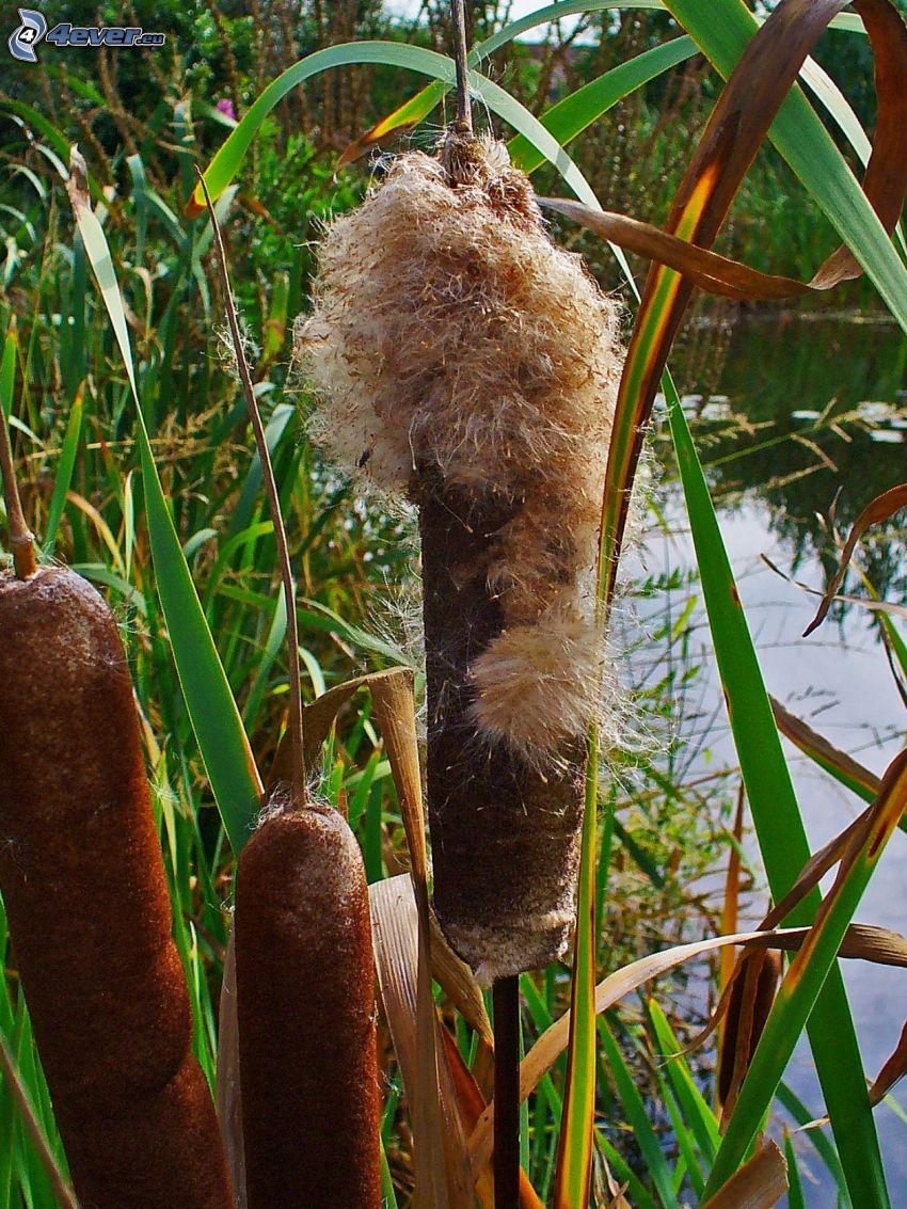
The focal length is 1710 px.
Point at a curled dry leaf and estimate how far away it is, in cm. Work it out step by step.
Position in the image: (825, 752)
Endpoints: (769, 700), (876, 793)
Span in pixels = √((876 - 769)² + (793 - 700)²) = 142 px
Actual span ≈ 3.6 cm
Depth = focal length × actual span / span in pixels = 1710 × 3.6 / 142 = 43.4 cm
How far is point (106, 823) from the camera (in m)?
0.31
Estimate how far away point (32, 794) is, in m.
0.30
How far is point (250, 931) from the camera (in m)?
0.32
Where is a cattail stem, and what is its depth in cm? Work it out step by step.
Position in the image: (273, 511)
Endpoints: (196, 169), (307, 797)
Span in pixels = √((307 - 196)² + (797 - 169)²) = 638 px
Actual span ≈ 11.7 cm
Depth = focal length × actual span / span in pixels = 1710 × 11.7 / 638 = 31.4 cm
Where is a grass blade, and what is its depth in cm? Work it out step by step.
Position in the image: (779, 818)
Endpoints: (677, 401), (876, 1199)
Span in pixels = √((876 - 677)² + (1199 - 401)²) = 822 px
Actual span ≈ 17.6 cm
Depth = focal length × actual span / span in pixels = 1710 × 17.6 / 822 = 36.6 cm
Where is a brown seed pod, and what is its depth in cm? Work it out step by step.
Position in the image: (492, 514)
Endpoints: (444, 145), (535, 967)
Span in pixels = √((535 - 444)² + (967 - 145)²) = 827 px
Actual span ≈ 16.8 cm
Depth = focal length × actual span / span in pixels = 1710 × 16.8 / 827 = 34.7 cm
